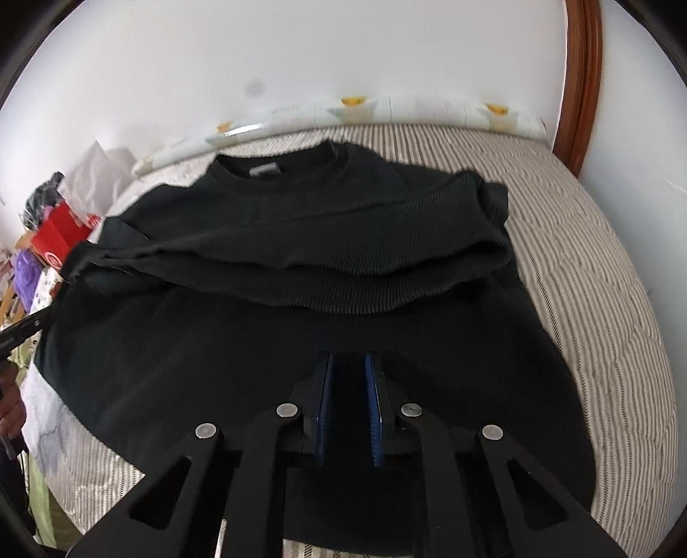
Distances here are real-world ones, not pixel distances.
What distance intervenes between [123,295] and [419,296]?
26.0 centimetres

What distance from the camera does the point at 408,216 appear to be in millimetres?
165

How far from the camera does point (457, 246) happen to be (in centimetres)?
14.9

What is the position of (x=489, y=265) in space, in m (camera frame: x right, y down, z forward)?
(0.088, -0.016, 0.148)

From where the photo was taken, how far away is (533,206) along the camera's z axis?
237 mm

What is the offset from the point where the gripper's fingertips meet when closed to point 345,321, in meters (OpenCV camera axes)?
(-0.003, -0.018, 0.031)

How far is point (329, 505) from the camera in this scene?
0.093 meters

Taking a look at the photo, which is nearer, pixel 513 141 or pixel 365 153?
pixel 365 153

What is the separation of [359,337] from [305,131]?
1.307 ft

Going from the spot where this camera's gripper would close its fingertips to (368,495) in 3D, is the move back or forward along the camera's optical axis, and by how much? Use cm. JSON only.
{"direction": "back", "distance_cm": 3.3}

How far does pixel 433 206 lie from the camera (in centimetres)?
16.5

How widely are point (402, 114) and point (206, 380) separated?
1.450ft

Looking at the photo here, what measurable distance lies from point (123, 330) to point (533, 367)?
0.312m

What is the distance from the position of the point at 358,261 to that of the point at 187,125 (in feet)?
1.896

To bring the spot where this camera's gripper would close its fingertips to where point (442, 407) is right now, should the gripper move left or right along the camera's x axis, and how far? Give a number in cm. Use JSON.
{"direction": "right", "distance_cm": 4.8}

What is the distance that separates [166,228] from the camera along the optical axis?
0.243 m

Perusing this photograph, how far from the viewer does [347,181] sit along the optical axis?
25.0 cm

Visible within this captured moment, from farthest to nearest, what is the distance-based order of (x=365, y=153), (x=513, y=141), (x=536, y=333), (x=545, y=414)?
(x=513, y=141)
(x=365, y=153)
(x=536, y=333)
(x=545, y=414)

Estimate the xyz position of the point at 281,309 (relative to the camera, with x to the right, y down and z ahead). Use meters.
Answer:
(-0.044, 0.013, 0.170)

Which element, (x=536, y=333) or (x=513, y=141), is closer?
(x=536, y=333)

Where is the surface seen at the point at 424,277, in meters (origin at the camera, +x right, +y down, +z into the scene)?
(0.046, -0.008, 0.153)

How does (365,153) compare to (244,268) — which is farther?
(365,153)

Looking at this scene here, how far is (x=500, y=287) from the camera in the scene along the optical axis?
0.161 m

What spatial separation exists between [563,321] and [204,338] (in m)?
0.272

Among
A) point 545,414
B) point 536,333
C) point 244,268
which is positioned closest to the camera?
point 545,414

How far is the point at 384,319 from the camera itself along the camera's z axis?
0.520 ft

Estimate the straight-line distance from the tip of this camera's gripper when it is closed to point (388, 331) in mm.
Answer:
36
